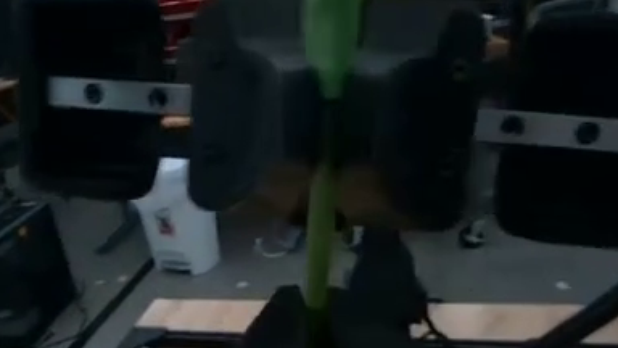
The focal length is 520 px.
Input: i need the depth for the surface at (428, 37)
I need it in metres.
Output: 0.138 m
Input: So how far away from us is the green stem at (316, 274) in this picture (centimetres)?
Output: 10.1 cm
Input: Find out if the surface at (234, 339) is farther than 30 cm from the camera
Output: Yes
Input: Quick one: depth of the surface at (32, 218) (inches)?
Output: 91.8 in
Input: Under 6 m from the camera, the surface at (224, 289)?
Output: Yes
